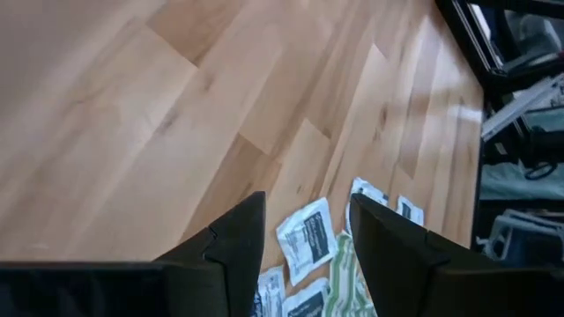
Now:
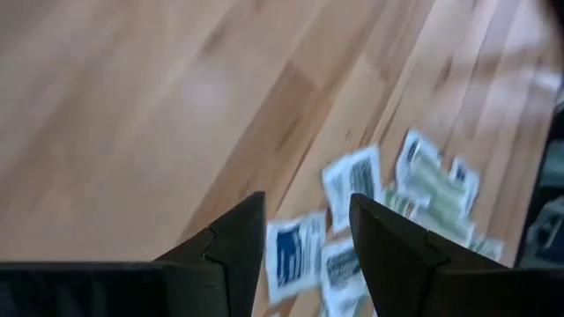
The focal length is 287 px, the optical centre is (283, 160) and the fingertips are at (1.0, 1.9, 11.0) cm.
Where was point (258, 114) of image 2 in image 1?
[212, 184]
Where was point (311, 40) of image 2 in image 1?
[257, 112]
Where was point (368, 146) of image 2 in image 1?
[318, 200]
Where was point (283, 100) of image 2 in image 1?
[235, 169]
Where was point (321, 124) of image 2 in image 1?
[272, 185]
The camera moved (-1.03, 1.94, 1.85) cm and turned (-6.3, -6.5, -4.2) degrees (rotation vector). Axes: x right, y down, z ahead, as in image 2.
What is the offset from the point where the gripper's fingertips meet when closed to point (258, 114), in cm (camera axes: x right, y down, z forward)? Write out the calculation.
Match in image 1: (212, 184)
Lens distortion: small
Corrected for the turn = (212, 184) rotated by (6.3, 6.5, 4.2) degrees = (245, 148)
Parallax in y = 148 - 114 = 34 px
Pixels from centre = 148 - 160 = -12 px
Depth = (focal length × move down - pixels from centre × move ahead) / parallax = (287 × 1.94 - (-12) × 1.85) / 34 = (556.78 - (-22.2)) / 34 = 578.98 / 34 = 17.0 cm
Right of the camera = (x - centre x) × depth / focal length = (258 - 283) × 17.0 / 287 = -1.5 cm
Down from the camera = (y - centre y) × depth / focal length = (114 - 160) × 17.0 / 287 = -2.7 cm
From the fingertips = (right, down, depth) - fingertips = (-1.5, -2.7, 17.0) - (1.0, 1.9, 11.0) = (-2.5, -4.6, 6.0) cm
Is that point where the fingertips would close? no
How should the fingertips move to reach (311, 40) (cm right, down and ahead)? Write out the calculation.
Match in image 1: (257, 112)
Lens distortion: small
Corrected for the turn = (257, 112) rotated by (6.3, 6.5, 4.2) degrees = (294, 78)
Parallax in y = 78 - 40 = 38 px
Pixels from centre = 78 - 160 = -82 px
Depth = (focal length × move down - pixels from centre × move ahead) / parallax = (287 × 1.94 - (-82) × 1.85) / 38 = (556.78 - (-151.7)) / 38 = 708.48 / 38 = 18.6 cm
Right of the camera = (x - centre x) × depth / focal length = (311 - 283) × 18.6 / 287 = 1.8 cm
Down from the camera = (y - centre y) × depth / focal length = (40 - 160) × 18.6 / 287 = -7.8 cm
From the fingertips = (right, down, depth) - fingertips = (1.8, -7.8, 18.6) - (1.0, 1.9, 11.0) = (0.8, -9.7, 7.6) cm
Is that point where the fingertips would close? no
